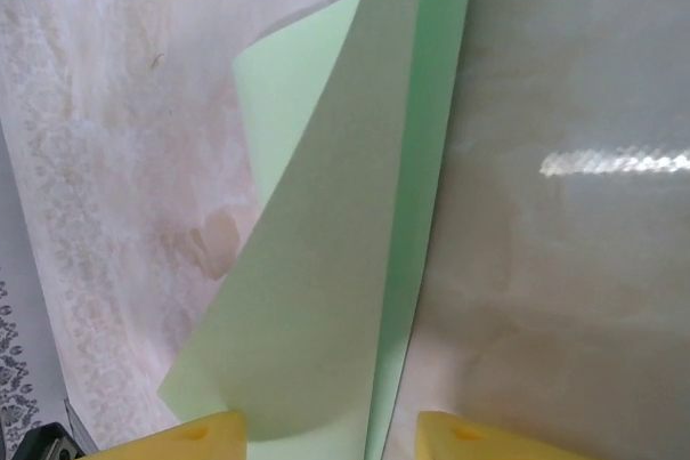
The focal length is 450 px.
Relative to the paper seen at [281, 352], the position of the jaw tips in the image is lower.
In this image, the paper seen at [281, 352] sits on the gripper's left.
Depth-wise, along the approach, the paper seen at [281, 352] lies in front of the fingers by 0.3 in.
